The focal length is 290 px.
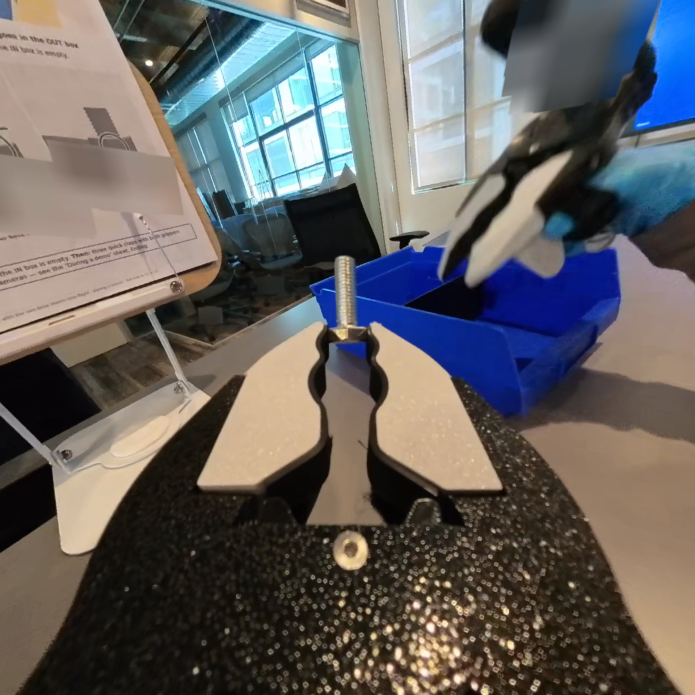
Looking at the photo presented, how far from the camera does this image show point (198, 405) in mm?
384

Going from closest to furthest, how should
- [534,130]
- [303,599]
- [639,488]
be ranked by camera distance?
[303,599] < [639,488] < [534,130]

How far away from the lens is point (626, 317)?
1.199ft

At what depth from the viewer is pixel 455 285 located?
376 mm

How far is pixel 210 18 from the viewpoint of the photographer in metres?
3.28

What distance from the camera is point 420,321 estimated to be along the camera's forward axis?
26.5cm

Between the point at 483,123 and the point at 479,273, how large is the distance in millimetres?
4197

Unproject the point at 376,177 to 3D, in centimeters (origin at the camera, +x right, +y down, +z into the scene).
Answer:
(39.0, -231.1, 395.6)

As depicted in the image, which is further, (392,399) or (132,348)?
(132,348)

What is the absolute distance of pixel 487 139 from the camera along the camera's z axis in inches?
130.79

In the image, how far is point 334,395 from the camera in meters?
0.35

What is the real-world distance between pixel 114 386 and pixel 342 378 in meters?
2.69

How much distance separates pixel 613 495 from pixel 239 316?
3210 mm

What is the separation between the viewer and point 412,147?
3.85m

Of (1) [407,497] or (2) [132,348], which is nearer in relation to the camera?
(1) [407,497]

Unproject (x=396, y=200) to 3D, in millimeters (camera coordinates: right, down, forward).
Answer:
(691, -2088, 4138)

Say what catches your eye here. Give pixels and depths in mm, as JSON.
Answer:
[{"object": "grey tabletop", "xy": [620, 470], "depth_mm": 204}, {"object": "silver threaded steel bolt", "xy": [345, 297], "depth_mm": 126}, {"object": "blue plastic bin", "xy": [470, 338], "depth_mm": 228}]

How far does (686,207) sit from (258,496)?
0.30 meters
